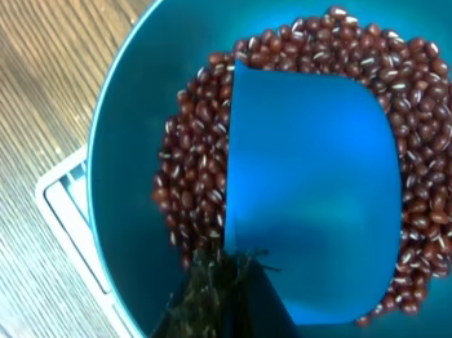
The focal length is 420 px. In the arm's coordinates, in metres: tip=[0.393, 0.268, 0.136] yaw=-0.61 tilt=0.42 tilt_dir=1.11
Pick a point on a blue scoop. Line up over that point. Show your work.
Blue scoop: pixel (313, 194)
Spot straight below the gripper: (254, 185)
Error right in the picture ≈ 0.018 m
Error up in the picture ≈ 0.018 m (measured in the arm's xy plane; from this camera angle, the point appears below the landing spot)
Picture right, in the arm's axes = (cos(yaw), sin(yaw)) = (cos(-0.61), sin(-0.61)) = (0.820, -0.573)
Picture up, in the arm's axes = (-sin(yaw), cos(yaw)) = (0.573, 0.820)
Move = error right · picture right + error up · picture up = 0.018 · (0.820, -0.573) + 0.018 · (0.573, 0.820) = (0.025, 0.004) m
New position = tip + move = (0.393, 0.268) + (0.025, 0.004) = (0.418, 0.272) m
Length of the move = √(0.025² + 0.004²) = 0.025 m
Lined up to begin with (within 0.02 m)? 0.025 ≥ 0.02, so no
